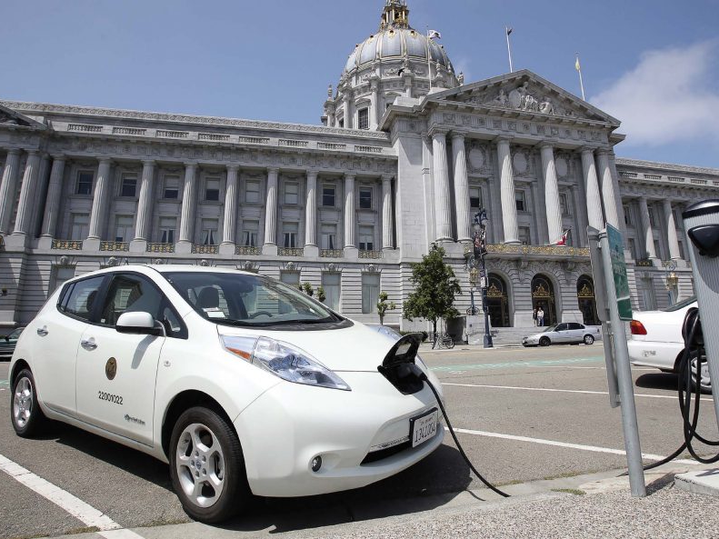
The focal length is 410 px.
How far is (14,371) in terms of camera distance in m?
4.78

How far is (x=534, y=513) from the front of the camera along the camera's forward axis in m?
2.14

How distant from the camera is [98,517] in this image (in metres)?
2.71

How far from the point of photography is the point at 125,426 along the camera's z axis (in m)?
3.21

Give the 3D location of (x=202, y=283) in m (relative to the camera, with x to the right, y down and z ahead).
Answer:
(-1.37, 0.12, 3.71)

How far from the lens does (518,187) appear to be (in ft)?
121

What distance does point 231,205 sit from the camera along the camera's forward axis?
3419cm

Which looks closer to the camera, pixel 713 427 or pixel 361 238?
pixel 713 427

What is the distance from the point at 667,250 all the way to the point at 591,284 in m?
14.6

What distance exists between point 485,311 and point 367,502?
23145mm

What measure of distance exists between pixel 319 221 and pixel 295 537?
34278 mm

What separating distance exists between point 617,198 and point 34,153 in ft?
160

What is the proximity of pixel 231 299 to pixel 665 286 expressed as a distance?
46211mm

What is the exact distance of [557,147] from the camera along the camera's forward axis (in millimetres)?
37150

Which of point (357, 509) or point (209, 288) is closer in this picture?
point (357, 509)

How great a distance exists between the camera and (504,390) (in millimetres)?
7187

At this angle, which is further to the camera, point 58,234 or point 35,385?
point 58,234

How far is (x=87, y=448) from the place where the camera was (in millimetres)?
4151

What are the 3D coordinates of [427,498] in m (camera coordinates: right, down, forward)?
(0.49, 1.61, 2.86)

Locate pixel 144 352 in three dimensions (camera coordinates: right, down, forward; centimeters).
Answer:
(-159, 62, 317)

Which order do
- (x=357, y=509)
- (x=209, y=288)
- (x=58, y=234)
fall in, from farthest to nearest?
1. (x=58, y=234)
2. (x=209, y=288)
3. (x=357, y=509)

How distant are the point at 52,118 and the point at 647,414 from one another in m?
43.1

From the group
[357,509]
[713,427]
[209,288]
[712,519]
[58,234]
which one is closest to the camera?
[712,519]
